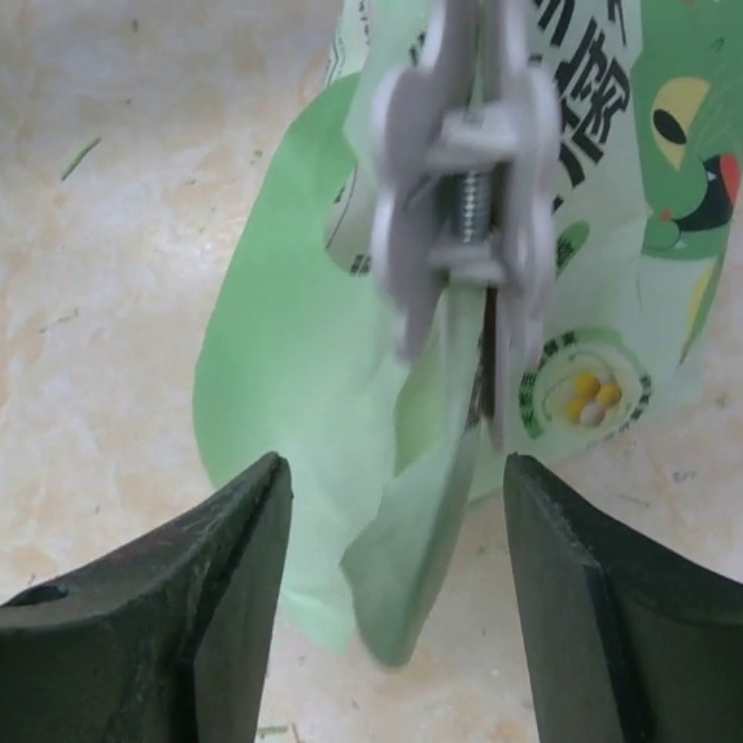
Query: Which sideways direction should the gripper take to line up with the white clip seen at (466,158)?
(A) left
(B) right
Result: (B)
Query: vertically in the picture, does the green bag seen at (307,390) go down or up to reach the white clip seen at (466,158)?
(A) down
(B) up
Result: (B)
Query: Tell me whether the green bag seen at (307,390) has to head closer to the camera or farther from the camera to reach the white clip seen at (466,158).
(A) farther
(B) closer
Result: (B)
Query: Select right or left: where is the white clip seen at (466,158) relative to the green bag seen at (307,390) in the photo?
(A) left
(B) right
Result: (B)
